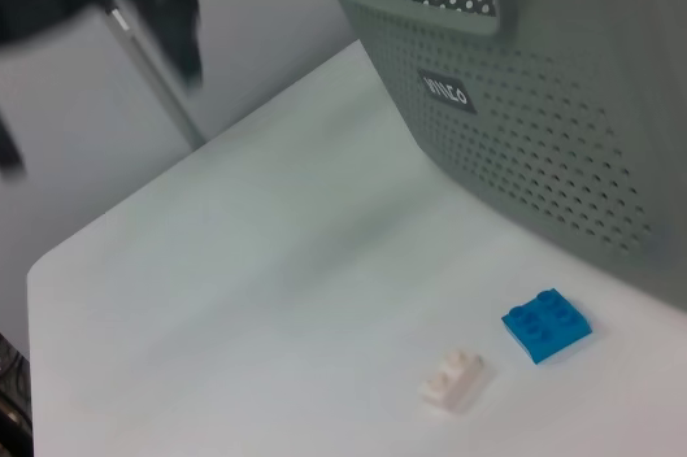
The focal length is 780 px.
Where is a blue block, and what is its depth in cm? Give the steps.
Pixel: (544, 325)
Edges: (517, 340), (576, 307)
Span in pixels = √((576 - 517)² + (340 - 307)²) = 68 px
True span ≈ 3.2 cm
Depth = focal length · true span / span in pixels = 780 · 3.2 / 68 = 36.7 cm
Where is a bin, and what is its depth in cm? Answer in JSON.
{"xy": [531, 78], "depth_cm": 32.3}
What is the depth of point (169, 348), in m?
0.559
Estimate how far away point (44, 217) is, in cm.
84.1
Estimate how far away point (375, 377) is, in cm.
43.1
